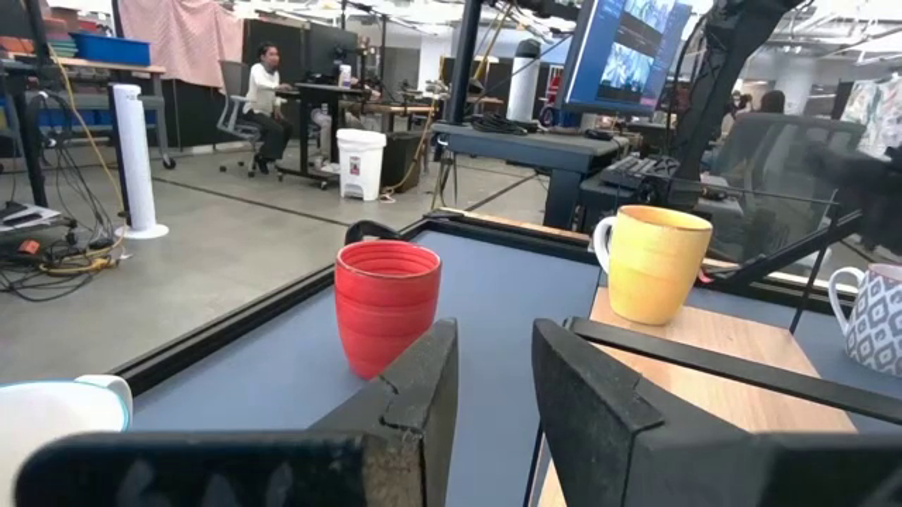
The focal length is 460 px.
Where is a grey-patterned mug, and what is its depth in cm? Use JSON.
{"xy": [871, 328], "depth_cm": 50.1}
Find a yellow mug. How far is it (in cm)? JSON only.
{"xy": [650, 262], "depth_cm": 42.6}
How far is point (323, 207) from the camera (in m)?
3.439
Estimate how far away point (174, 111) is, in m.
4.027
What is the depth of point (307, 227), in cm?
299.8
